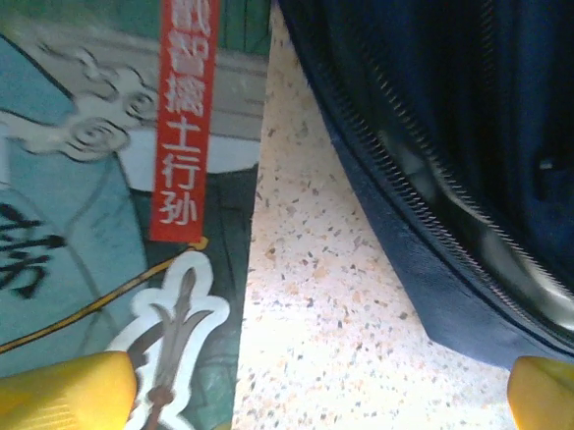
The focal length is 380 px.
Do we move right or left to line up with the comic book at [118, 196]? left
Point the gripper at the comic book at [118, 196]: going by the camera picture, up or down? up
Checking: how far is the comic book at [118, 196] from my camera right now, in cm? Number only. 9.6
